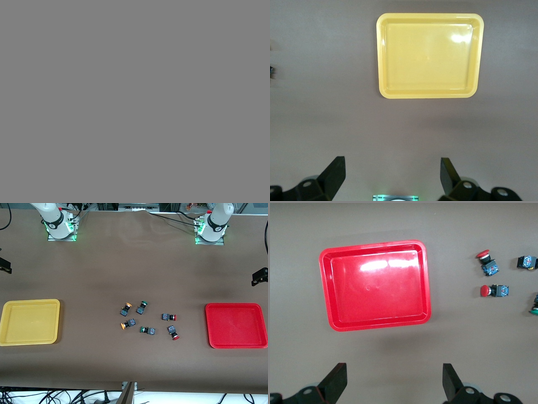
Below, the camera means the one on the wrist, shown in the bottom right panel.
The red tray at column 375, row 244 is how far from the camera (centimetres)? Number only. 49.0
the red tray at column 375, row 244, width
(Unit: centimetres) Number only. 33.1
